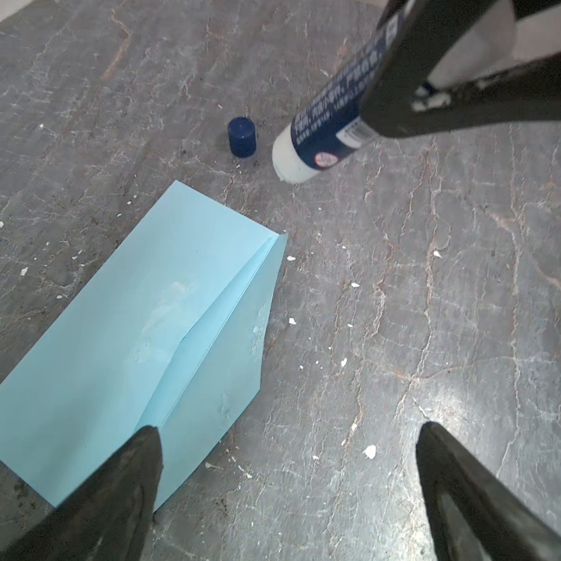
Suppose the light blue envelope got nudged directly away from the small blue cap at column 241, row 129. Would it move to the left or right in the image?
left
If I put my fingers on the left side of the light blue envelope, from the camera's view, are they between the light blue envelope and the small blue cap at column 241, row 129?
no
